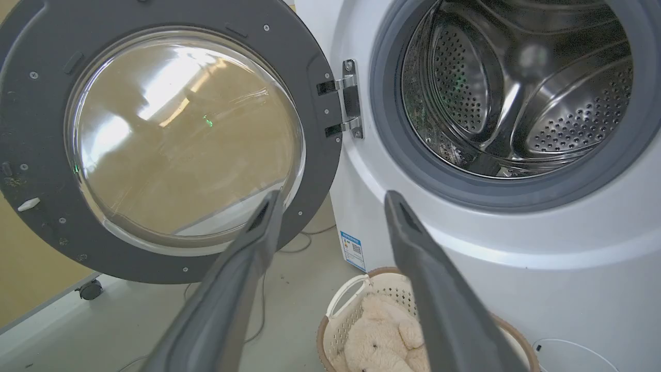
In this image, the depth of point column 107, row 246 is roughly 338mm.
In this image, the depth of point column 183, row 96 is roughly 312mm.
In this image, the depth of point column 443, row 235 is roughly 446mm.
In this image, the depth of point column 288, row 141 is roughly 376mm.
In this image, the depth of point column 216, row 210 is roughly 373mm.
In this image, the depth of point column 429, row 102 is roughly 723mm.
